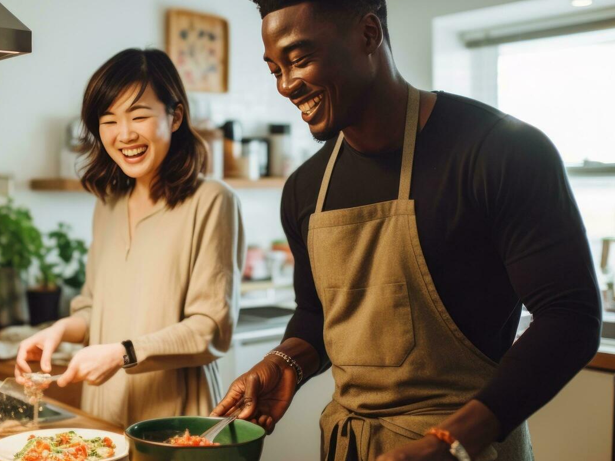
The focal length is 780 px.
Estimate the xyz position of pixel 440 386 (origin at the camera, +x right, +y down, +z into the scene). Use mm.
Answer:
(224, 267, 1358)

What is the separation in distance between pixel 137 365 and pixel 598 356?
175cm

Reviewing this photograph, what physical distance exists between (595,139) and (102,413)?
294 cm

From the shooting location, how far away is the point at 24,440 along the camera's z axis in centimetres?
144

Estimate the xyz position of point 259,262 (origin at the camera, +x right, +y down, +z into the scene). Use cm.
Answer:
(-25, 16, 400)

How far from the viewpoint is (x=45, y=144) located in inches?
127

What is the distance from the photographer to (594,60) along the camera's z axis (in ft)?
12.9

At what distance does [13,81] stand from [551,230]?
255 cm

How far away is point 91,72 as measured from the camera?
335cm

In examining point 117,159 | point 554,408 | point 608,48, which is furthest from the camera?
point 608,48

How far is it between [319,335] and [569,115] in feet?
9.45

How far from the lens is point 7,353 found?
2.58 metres

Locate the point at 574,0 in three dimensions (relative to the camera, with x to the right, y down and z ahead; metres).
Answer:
(1.23, -1.07, 3.75)

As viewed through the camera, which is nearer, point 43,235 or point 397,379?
point 397,379

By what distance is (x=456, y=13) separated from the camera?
4074mm

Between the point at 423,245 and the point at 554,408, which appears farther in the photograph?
the point at 554,408

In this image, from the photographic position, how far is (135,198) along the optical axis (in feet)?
6.50

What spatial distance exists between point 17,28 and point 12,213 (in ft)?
5.33

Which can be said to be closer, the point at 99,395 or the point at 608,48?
the point at 99,395

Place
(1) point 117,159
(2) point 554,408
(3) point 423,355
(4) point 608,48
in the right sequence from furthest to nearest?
(4) point 608,48 > (2) point 554,408 > (1) point 117,159 > (3) point 423,355

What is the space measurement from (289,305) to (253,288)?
20cm

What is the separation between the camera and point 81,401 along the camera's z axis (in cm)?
230

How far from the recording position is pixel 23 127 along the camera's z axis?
10.3 ft
